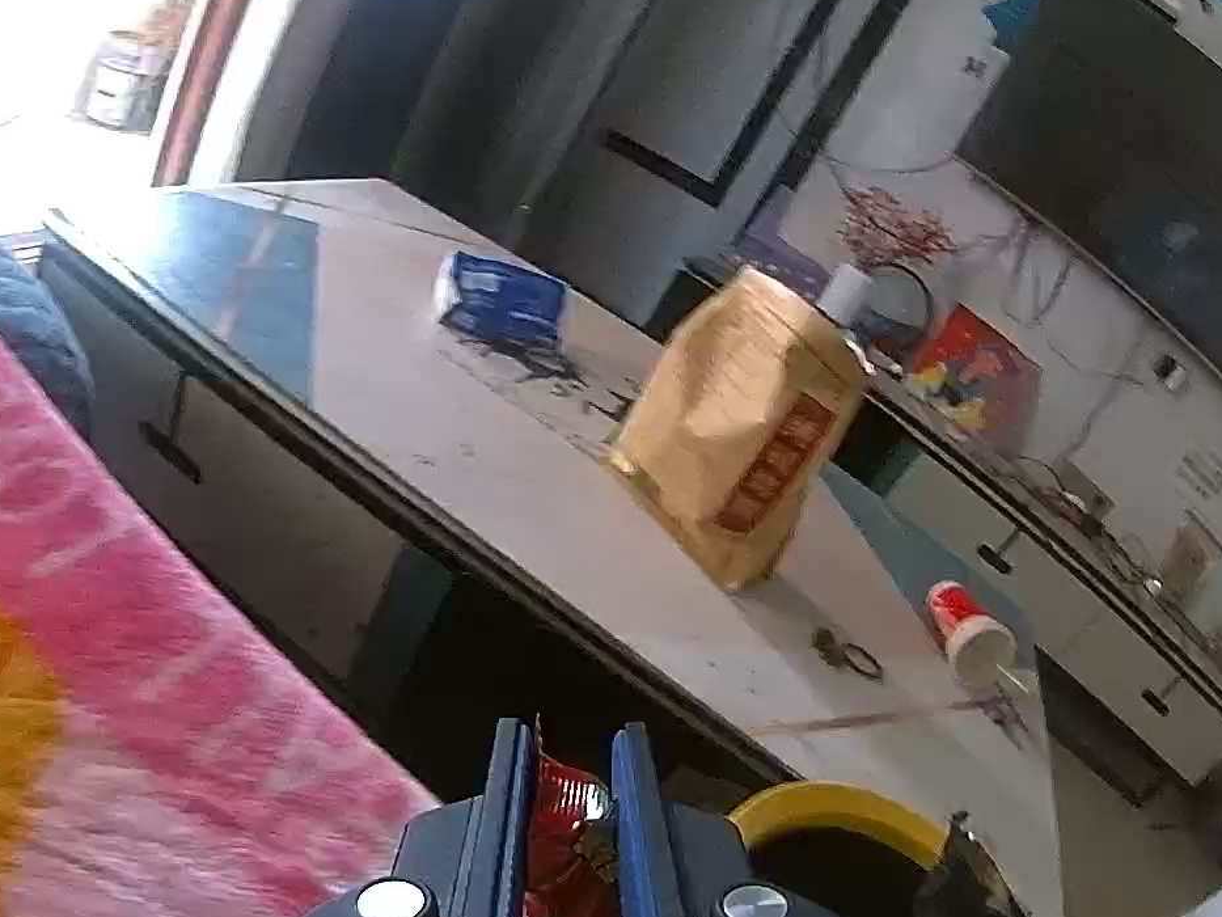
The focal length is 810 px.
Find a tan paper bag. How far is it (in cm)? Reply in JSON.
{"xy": [748, 401], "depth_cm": 68.0}
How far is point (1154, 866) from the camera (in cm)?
163.6
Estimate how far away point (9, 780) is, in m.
0.188
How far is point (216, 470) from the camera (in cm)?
73.9
